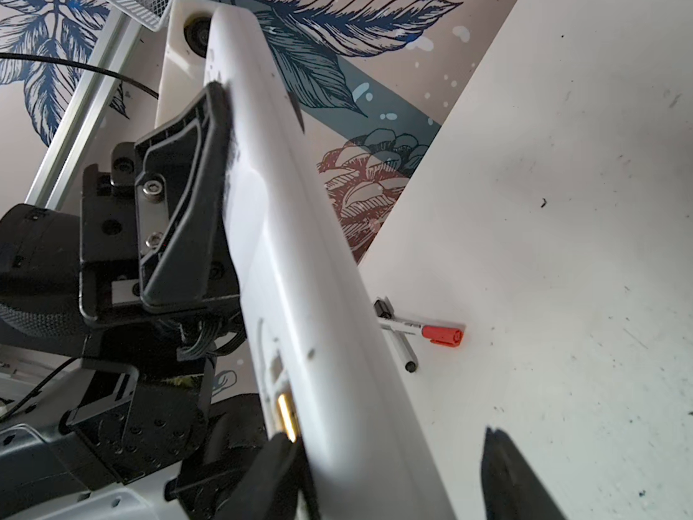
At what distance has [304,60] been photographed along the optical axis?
1.719 feet

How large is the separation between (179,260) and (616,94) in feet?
1.029

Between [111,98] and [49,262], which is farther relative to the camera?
[111,98]

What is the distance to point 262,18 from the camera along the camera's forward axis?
1.630ft

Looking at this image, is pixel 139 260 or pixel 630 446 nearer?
pixel 139 260

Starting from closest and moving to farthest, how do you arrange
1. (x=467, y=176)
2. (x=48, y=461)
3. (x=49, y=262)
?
(x=49, y=262), (x=48, y=461), (x=467, y=176)

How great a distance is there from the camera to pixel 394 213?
544mm

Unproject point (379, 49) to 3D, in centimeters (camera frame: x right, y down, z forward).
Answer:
(4.5, -26.2, 52.9)

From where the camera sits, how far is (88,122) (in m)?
0.490

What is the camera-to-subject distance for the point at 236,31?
0.484 feet

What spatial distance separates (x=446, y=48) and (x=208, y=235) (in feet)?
1.661

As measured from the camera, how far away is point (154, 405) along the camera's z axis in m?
0.269

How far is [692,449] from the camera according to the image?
18.7cm

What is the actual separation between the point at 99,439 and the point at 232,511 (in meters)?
0.241

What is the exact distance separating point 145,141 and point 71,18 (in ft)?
1.395

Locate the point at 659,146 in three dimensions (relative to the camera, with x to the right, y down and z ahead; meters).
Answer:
(0.201, -0.068, 0.243)

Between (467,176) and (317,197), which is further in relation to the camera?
(467,176)

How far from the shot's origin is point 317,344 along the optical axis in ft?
0.287

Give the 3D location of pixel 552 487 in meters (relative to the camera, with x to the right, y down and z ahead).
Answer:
(0.118, 0.120, 0.241)

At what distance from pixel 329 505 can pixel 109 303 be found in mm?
139

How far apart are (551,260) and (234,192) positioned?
0.246m

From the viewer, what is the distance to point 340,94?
0.548 meters

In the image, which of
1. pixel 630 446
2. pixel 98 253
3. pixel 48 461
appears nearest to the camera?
pixel 98 253
